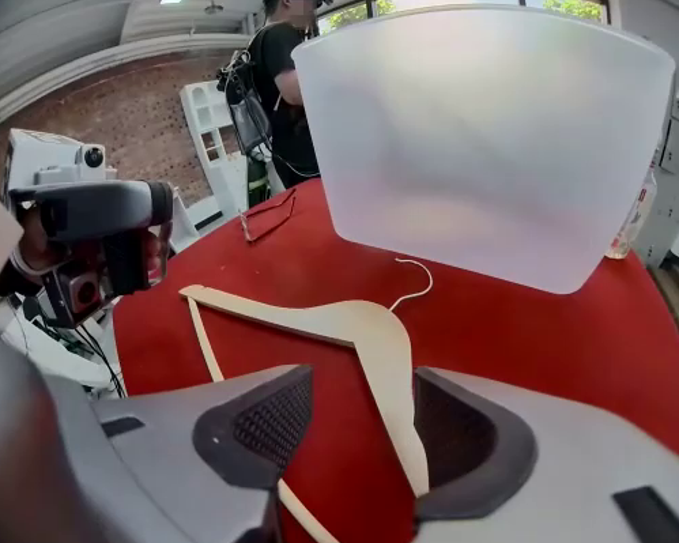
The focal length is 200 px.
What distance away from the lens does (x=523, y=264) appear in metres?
0.138

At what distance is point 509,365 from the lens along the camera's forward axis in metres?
0.110

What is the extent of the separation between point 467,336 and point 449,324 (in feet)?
0.056

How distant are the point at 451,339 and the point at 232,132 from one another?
374.5cm

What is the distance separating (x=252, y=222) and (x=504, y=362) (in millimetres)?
450

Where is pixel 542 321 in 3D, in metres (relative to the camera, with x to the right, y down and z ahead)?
(0.167, 0.044, 0.122)

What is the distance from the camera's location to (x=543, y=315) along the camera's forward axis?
12.6cm

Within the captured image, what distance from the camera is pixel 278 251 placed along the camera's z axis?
294mm

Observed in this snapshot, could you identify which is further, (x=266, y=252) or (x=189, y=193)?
(x=189, y=193)

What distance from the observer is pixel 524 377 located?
100 millimetres

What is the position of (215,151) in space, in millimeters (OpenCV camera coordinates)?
(-1855, -1732, 2537)

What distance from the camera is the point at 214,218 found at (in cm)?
292.2

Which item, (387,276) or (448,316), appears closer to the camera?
(448,316)

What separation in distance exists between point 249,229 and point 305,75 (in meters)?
0.289

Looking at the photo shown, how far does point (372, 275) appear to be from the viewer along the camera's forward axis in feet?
0.696

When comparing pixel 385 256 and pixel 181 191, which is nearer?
pixel 385 256

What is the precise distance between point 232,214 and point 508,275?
3307mm

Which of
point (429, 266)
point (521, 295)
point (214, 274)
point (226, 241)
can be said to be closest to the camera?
point (521, 295)

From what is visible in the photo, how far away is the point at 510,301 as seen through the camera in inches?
5.73

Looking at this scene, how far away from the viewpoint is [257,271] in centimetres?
26.4

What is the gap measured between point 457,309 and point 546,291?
9.7 cm

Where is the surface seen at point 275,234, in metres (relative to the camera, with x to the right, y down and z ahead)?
(-0.109, -0.062, 0.339)

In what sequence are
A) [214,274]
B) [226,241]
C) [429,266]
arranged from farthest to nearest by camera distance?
[226,241], [214,274], [429,266]
